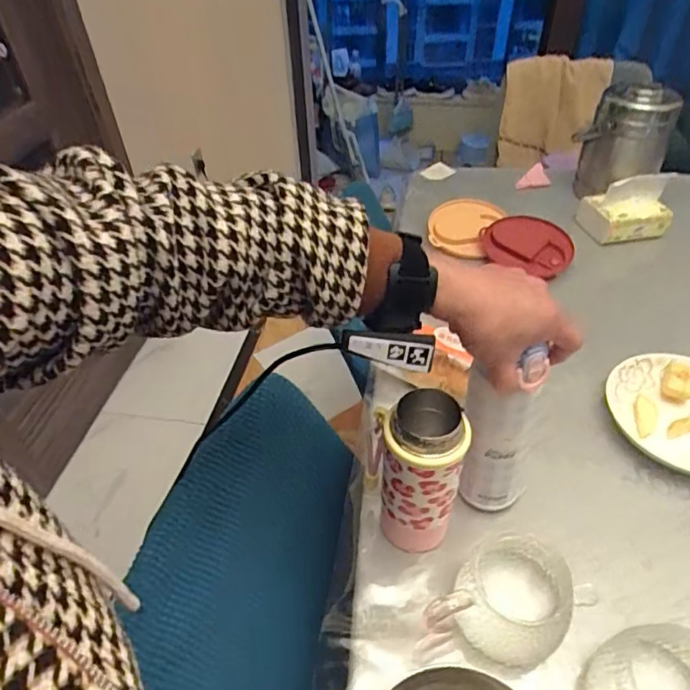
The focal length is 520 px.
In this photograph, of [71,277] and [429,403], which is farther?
[429,403]

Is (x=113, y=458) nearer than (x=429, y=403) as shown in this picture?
No

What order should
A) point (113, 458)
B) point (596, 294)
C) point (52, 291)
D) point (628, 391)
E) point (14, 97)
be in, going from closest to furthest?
1. point (52, 291)
2. point (628, 391)
3. point (596, 294)
4. point (14, 97)
5. point (113, 458)

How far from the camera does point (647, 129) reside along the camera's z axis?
3.162 feet

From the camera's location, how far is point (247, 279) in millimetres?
328

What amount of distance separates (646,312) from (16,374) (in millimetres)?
1113

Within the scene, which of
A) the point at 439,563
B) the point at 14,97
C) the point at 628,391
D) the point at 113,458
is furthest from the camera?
the point at 113,458

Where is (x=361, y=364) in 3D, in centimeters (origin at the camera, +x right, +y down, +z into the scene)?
(2.4, 2.7, 74.9)

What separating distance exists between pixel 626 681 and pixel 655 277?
0.895 metres

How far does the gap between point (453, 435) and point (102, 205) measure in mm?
297

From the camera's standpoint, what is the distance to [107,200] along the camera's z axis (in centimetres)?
26.9

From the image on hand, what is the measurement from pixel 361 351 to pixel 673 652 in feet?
1.224

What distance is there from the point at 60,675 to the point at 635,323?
1139 mm

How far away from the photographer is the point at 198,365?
1.611 m

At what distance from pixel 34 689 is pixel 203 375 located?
149.2 cm

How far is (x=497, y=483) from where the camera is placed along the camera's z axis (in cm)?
53.3

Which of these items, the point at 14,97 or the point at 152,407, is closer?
the point at 14,97

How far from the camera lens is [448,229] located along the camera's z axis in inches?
38.11

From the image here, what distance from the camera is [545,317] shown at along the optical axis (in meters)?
0.395

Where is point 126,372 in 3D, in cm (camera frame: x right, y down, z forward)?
(-71.3, 9.0, 169.3)

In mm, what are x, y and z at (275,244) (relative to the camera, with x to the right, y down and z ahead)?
(-43, -63, 324)

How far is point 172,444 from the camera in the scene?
63.11 inches

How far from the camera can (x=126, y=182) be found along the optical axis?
28.6cm
